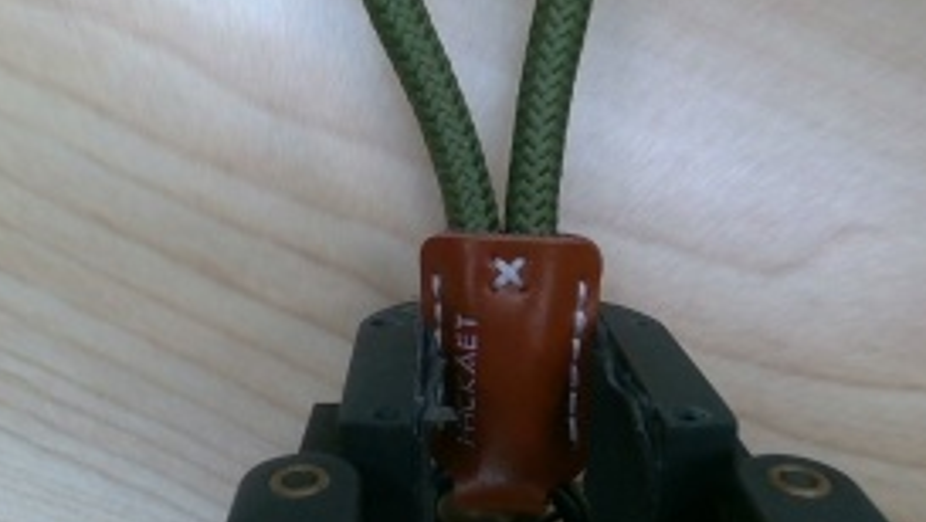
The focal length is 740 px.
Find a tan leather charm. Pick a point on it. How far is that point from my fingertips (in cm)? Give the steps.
Where the fingertips would meet: at (504, 367), depth ≈ 11.2 cm
Tan leather charm: at (510, 283), depth ≈ 8.5 cm
Ahead = object depth - fingertip depth = 8.5 - 11.2 = -2.7 cm
Right of the fingertips ≈ -0.1 cm
Down from the fingertips ≈ -1.1 cm
Distance = √(ahead² + right² + down²) = √((-2.7)² + (-0.1)² + (-1.1)²) = 2.9 cm
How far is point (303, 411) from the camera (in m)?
0.12
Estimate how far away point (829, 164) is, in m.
0.12
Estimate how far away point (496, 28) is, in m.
0.12
